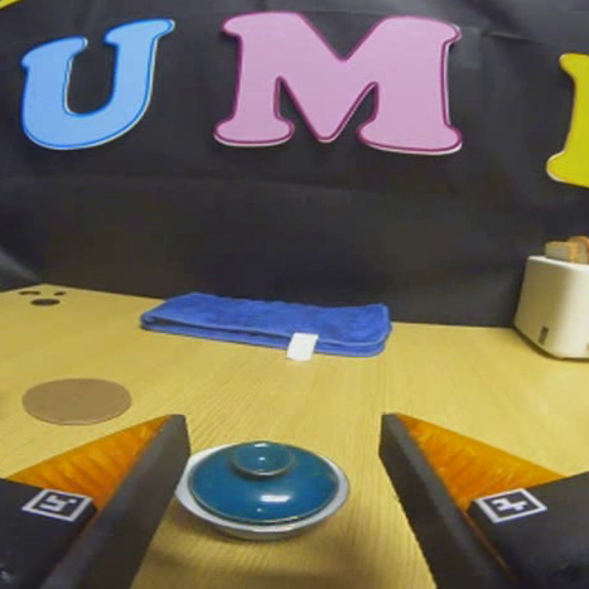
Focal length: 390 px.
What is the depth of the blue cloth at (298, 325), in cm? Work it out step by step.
True size ≈ 34.6 cm
Endpoints: (141, 316), (388, 331)
Size in pixels = √((388 − 141)² + (331 − 316)²) = 247 px
Distance from the camera = focal length × true size / size in pixels = 390 × 34.6 / 247 = 54.6 cm
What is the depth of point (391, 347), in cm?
50.0
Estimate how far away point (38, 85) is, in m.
0.486
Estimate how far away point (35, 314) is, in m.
0.497
